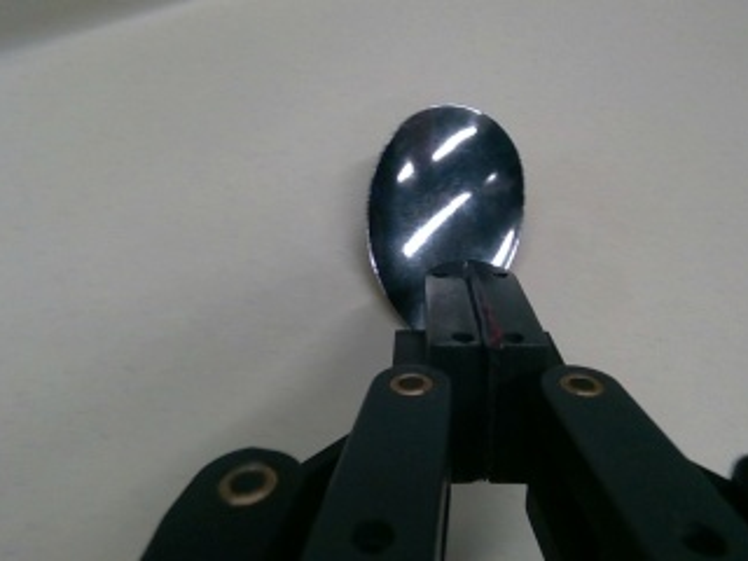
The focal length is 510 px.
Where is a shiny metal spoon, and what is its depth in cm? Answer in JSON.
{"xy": [452, 197], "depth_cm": 10.3}
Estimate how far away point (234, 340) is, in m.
0.111
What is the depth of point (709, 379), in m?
0.126
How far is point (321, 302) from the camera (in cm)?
11.7
